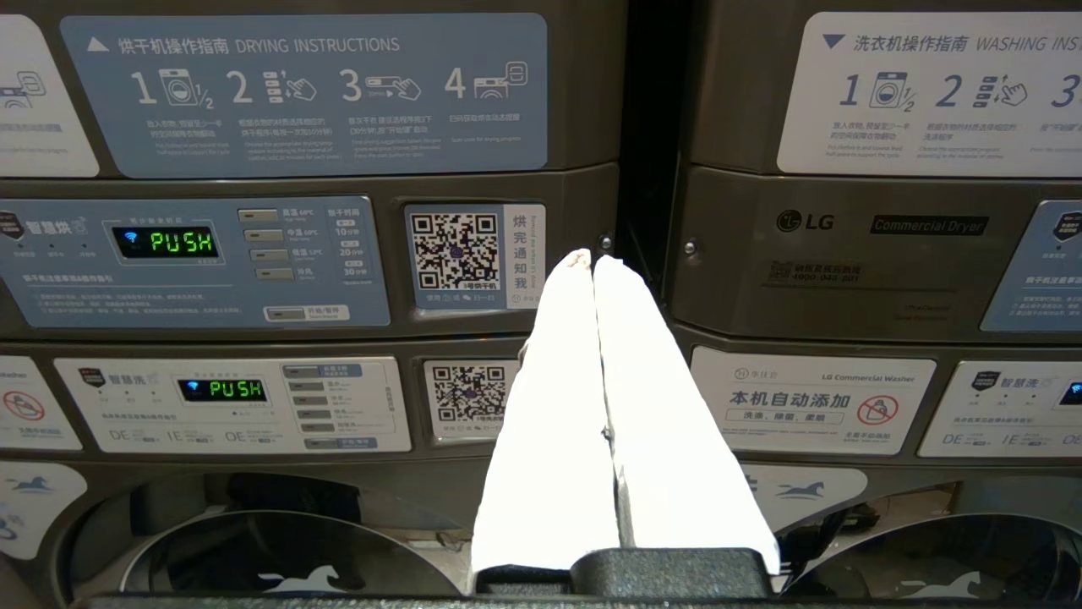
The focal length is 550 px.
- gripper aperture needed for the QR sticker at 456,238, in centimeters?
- About 6.3 cm
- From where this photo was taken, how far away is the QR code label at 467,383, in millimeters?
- About 475 mm
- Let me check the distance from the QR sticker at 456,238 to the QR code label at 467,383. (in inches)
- About 5.3 in
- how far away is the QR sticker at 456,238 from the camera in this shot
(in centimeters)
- About 40.6 cm
